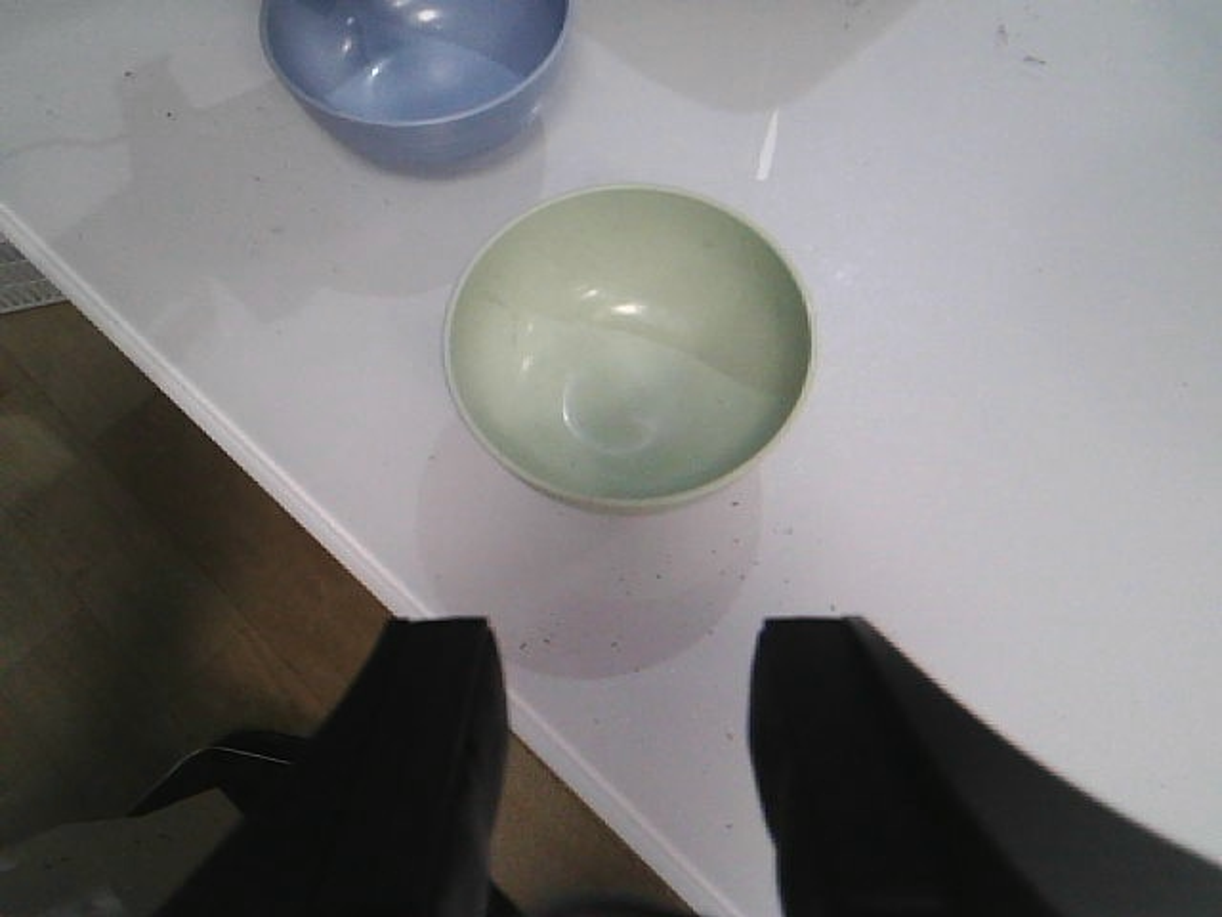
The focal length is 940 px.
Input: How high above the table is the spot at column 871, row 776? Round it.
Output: 10 inches.
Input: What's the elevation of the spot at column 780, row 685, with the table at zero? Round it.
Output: 10 inches.
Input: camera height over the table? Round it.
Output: 14 inches.
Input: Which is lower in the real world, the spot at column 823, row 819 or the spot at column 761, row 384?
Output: The spot at column 761, row 384.
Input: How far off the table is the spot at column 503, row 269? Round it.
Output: 2 inches.
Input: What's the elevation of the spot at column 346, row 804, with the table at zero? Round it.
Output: 10 inches.
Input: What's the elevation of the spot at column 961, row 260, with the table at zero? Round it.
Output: 0 inches.
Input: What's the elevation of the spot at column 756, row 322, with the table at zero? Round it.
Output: 2 inches.
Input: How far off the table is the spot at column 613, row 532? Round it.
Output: 0 inches.
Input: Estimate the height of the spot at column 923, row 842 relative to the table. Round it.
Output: 10 inches.
